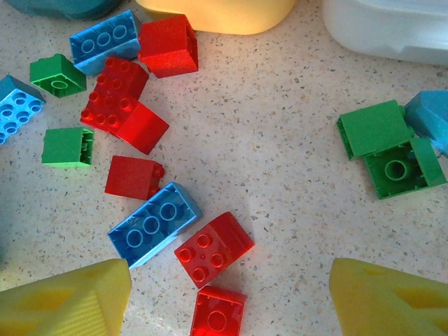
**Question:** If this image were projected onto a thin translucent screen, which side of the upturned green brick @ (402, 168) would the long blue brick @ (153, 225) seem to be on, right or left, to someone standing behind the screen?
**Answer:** Right

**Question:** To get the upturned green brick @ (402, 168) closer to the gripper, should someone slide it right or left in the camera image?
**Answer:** Left

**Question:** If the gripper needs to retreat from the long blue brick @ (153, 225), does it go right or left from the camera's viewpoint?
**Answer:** Right

